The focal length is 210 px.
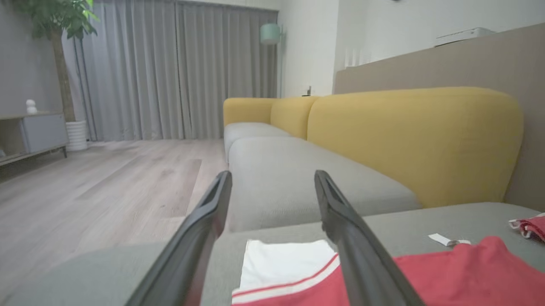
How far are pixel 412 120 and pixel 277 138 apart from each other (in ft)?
2.807

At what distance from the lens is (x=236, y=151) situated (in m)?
1.210

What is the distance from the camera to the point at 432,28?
3.907 feet

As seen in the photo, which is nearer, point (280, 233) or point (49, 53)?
point (280, 233)

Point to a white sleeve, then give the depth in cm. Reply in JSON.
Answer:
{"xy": [281, 263], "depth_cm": 29.9}

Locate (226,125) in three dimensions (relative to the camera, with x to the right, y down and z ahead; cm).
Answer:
(-61.0, -48.9, 277.9)

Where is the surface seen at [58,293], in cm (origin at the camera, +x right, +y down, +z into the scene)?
(-27.7, 17.2, 25.2)

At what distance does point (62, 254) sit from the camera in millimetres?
798

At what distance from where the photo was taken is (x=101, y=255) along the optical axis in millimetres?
334

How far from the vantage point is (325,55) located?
6.270 feet

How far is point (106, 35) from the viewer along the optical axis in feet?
9.245

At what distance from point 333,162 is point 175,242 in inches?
34.09

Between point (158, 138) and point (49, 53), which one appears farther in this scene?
point (158, 138)

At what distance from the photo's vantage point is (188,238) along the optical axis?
6.7 centimetres

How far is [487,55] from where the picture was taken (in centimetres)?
73.9

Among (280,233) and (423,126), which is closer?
(280,233)

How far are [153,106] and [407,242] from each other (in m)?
3.667

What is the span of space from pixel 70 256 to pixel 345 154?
1328mm
